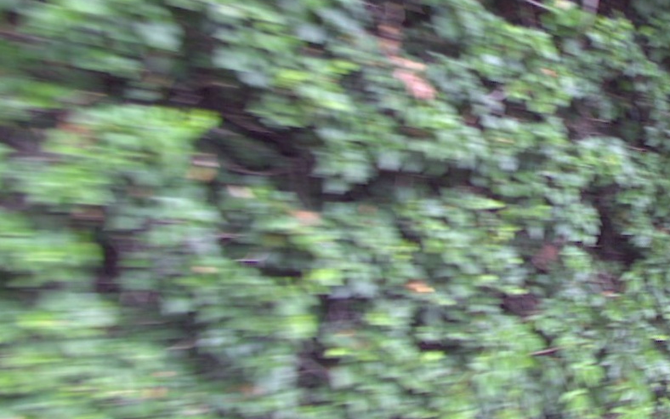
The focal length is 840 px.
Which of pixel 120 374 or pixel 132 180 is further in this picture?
pixel 120 374

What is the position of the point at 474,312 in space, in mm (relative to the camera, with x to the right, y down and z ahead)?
(584, 412, 3451)

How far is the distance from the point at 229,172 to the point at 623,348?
1.97 meters

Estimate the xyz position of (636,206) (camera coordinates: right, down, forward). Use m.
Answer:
(1.49, -0.02, 4.05)

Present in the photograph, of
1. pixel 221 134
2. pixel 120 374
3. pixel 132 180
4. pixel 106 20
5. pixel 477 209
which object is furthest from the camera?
pixel 477 209

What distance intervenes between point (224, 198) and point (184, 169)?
17 centimetres

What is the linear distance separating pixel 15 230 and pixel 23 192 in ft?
1.44

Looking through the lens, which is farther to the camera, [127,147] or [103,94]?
[127,147]

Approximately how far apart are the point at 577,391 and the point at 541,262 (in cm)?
63

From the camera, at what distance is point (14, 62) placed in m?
2.68

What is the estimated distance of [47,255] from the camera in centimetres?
243

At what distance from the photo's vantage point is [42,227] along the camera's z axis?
250cm

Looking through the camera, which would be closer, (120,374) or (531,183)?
(120,374)

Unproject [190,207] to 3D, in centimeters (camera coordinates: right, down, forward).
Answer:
(-42, 0, 261)

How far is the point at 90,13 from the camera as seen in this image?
7.96ft

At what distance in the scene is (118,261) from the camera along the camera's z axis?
2.62 m

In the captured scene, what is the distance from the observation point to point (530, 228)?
3490mm

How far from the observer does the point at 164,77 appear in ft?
9.62

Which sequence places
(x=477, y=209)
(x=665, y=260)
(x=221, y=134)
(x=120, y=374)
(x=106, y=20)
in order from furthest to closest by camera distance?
(x=665, y=260) → (x=477, y=209) → (x=221, y=134) → (x=120, y=374) → (x=106, y=20)

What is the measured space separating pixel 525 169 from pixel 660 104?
2.92 feet

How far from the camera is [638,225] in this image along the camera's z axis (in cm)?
387

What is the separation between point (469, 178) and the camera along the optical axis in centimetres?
341

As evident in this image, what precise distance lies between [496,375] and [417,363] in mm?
318
